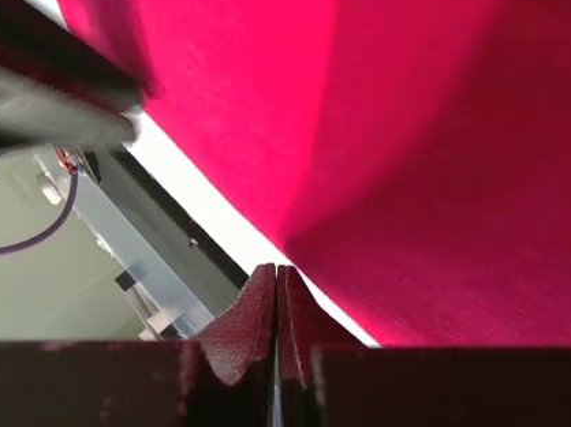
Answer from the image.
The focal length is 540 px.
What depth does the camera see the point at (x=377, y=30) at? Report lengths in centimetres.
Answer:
Approximately 11.9cm
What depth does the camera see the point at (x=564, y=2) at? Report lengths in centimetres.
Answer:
Approximately 8.9cm
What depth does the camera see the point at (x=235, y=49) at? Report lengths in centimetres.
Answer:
Approximately 16.4cm
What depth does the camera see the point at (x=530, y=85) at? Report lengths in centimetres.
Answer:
Approximately 10.2cm
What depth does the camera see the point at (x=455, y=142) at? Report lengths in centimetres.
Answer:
Approximately 12.3cm
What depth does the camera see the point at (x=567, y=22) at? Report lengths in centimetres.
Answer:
Approximately 9.1cm
